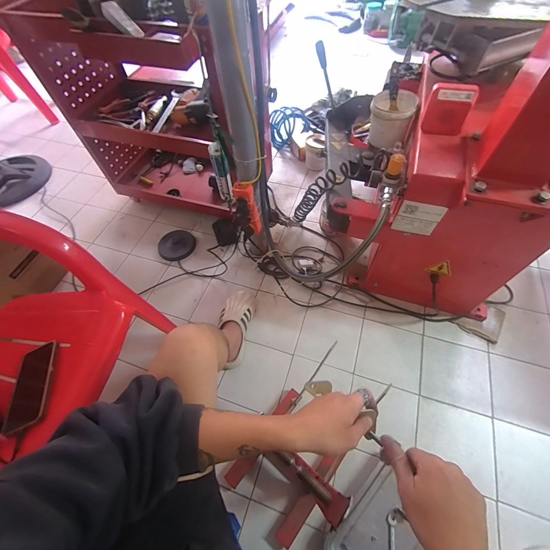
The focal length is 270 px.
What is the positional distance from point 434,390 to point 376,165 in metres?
0.71

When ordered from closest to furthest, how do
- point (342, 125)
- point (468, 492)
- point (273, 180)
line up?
point (468, 492)
point (342, 125)
point (273, 180)

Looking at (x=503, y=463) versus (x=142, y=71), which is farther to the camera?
(x=142, y=71)

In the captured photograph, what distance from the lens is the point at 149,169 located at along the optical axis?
158.5 cm

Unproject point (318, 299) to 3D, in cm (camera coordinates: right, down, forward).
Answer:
(17.1, 9.4, 107.3)

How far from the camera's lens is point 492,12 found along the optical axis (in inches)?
27.38

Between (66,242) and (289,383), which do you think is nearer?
(66,242)

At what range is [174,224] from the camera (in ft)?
4.53

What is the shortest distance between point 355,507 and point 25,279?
143.0cm

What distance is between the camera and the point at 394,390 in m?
0.88

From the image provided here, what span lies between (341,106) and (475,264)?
78.2 cm

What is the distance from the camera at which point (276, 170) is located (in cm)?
159.3

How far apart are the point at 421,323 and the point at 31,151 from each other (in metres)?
2.87

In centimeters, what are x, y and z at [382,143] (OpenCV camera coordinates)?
(33.8, -41.2, 86.0)

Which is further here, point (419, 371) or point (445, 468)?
point (419, 371)

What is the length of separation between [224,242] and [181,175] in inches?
21.65

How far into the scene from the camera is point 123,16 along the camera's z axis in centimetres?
72.1

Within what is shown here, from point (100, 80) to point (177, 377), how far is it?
148.8cm

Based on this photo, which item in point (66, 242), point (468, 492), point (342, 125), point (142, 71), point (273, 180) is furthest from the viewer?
point (142, 71)

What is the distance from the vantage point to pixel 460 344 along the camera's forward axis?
3.112ft

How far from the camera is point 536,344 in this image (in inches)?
37.75

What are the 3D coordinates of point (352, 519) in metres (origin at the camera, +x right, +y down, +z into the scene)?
(0.203, 0.645, 0.722)

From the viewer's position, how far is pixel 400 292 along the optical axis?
98.5 cm
